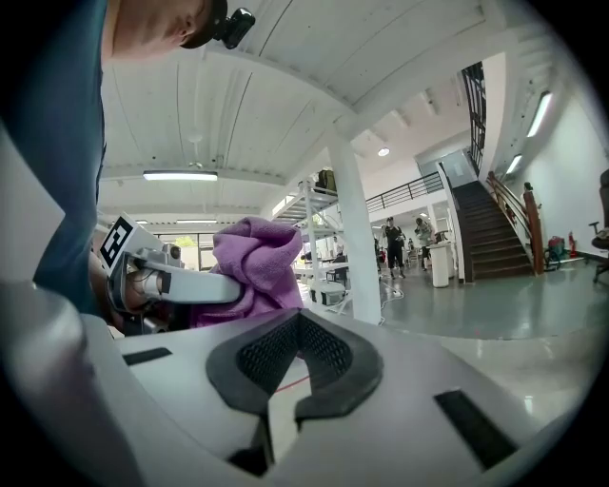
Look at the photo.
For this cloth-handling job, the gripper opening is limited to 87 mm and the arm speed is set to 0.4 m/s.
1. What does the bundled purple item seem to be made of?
It seems to be made of soft, fluffy fabric, like a towel.
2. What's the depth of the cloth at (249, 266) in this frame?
0.4 feet
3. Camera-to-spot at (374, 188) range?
22.7 feet
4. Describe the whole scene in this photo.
A gripper with black textured pads is in the foreground, with a bunched purple cloth just beyond it and a person close by on the left. Behind is a large white room with a shiny greenish floor, a pillar and metal shelving. Further back, a couple of people stand near a dark staircase leading to an upper level.
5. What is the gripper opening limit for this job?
The gripper opening is limited to 87 mm.
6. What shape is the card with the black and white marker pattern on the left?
It is a flat, four-sided card that looks roughly square.
